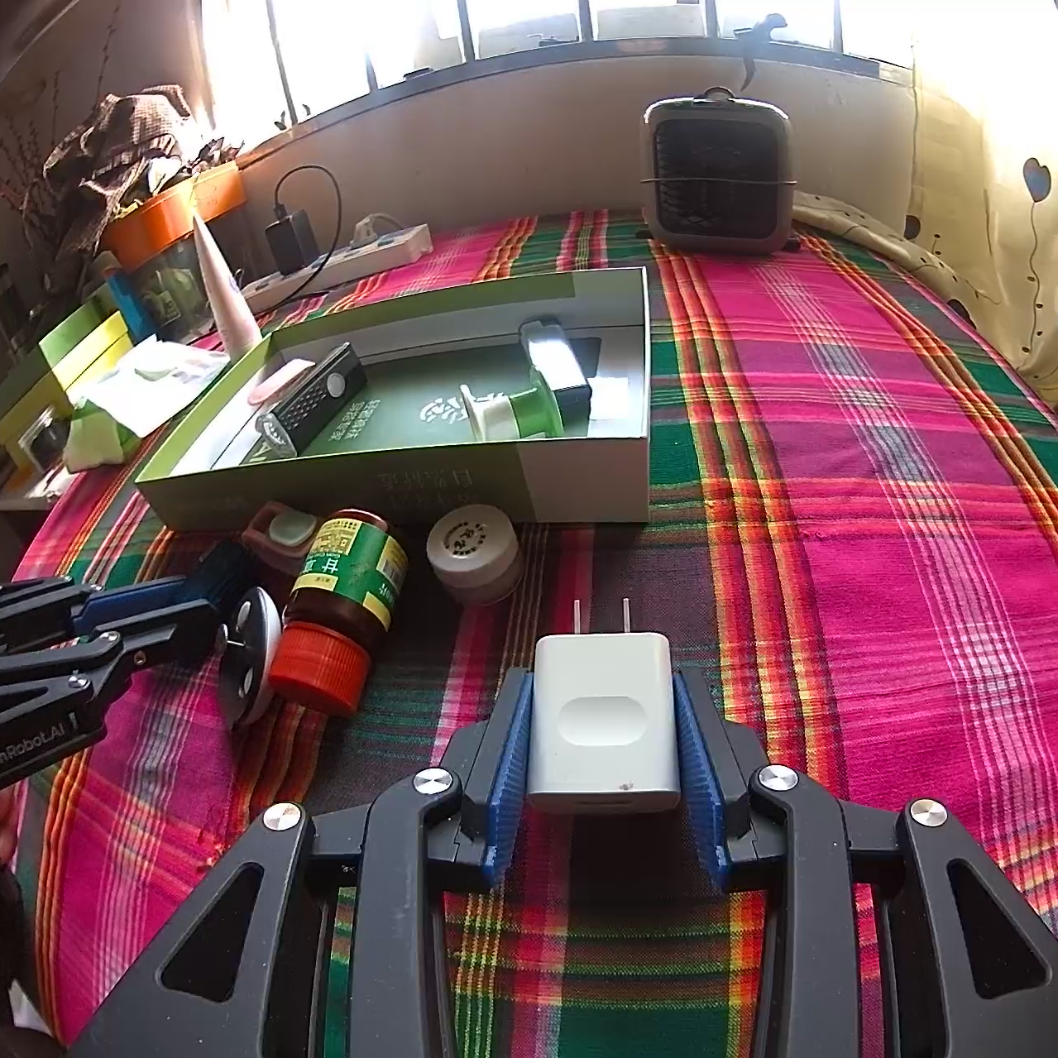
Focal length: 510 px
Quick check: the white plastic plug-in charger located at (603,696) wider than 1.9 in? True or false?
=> False.
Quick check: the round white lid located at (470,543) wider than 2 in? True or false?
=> False.
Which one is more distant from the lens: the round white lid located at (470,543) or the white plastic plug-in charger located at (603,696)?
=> The round white lid.
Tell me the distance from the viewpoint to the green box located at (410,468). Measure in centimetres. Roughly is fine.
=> 15 cm.
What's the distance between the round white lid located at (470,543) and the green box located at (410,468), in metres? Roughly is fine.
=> 0.03 m.
